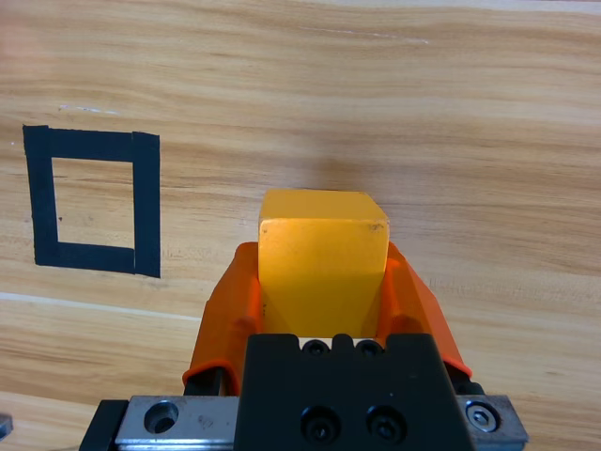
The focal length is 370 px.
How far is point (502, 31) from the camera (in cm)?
21.0
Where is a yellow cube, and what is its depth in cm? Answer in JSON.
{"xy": [320, 272], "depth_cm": 12.3}
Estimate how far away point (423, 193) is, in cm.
23.6
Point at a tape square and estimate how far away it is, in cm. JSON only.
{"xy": [91, 201], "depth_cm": 26.4}
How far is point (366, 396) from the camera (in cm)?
6.9
